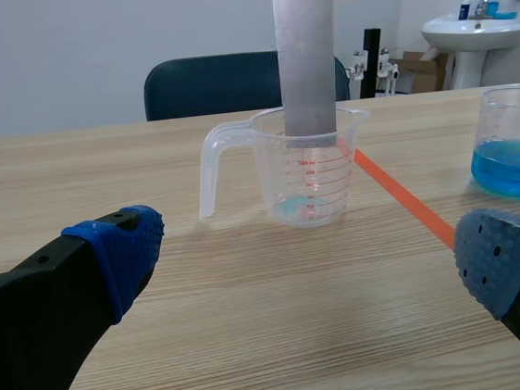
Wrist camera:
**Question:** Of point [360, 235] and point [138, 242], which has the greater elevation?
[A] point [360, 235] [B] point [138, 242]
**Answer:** B

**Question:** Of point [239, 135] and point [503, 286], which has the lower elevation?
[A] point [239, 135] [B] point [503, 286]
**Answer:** A

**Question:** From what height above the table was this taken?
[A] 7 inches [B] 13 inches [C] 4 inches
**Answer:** A

